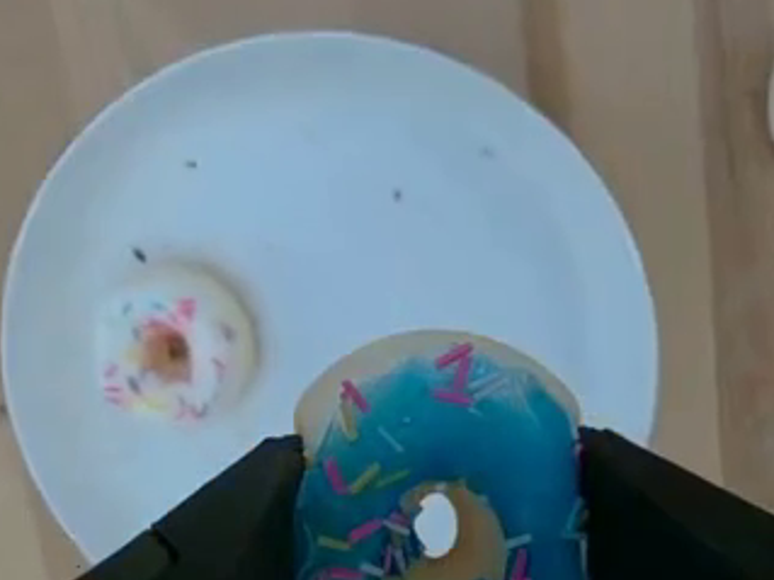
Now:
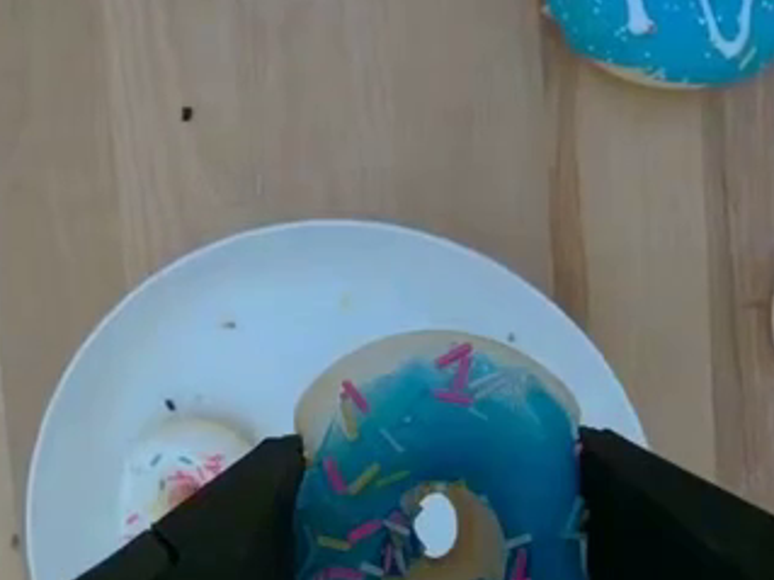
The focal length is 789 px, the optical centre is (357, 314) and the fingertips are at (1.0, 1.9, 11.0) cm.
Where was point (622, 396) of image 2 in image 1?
[613, 209]
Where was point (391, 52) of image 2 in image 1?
out of view
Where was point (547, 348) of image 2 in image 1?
[531, 167]
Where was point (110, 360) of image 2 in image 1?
[67, 209]
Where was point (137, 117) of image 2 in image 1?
out of view
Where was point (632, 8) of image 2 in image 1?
out of view
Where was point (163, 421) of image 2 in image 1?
[132, 270]
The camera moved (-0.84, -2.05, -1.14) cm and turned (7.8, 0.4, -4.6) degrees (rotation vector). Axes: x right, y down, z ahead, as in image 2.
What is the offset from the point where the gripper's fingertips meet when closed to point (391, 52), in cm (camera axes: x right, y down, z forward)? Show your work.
Same point in image 1: out of view, so can't triangulate
Depth ≈ 24.8 cm
Right of the camera = (x - centre x) · depth / focal length = (391 - 357) · 24.8 / 789 = 1.1 cm
Down from the camera = (y - centre y) · depth / focal length = (52 - 314) · 24.8 / 789 = -8.2 cm
Offset = (right, down, depth) - fingertips = (1.1, -8.2, 24.8) - (1.0, 1.9, 11.0) = (0.1, -10.1, 13.8) cm
If I closed now, would that point be between the fingertips? no
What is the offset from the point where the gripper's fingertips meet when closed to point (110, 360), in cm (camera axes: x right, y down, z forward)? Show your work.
Same point in image 1: (67, 209)
Lens distortion: small
With the camera's turn undone = (67, 209) rotated by (-7.8, -0.4, 4.6) degrees = (69, 294)
Parallax in y = 294 - 360 = -66 px
Pixels from centre = 294 - 314 = -20 px
Depth = (focal length · move down - pixels from centre · move ahead) / parallax = (789 · (-2.05) - (-20) · (-1.14)) / (-66) = (-1617.45 - 22.8) / (-66) = -1640.25 / (-66) = 24.9 cm
Right of the camera = (x - centre x) · depth / focal length = (110 - 357) · 24.9 / 789 = -7.8 cm
Down from the camera = (y - centre y) · depth / focal length = (360 - 314) · 24.9 / 789 = 1.5 cm
Offset = (right, down, depth) - fingertips = (-7.8, 1.5, 24.9) - (1.0, 1.9, 11.0) = (-8.8, -0.4, 13.9) cm
If I closed now, would that point be between the fingertips? no
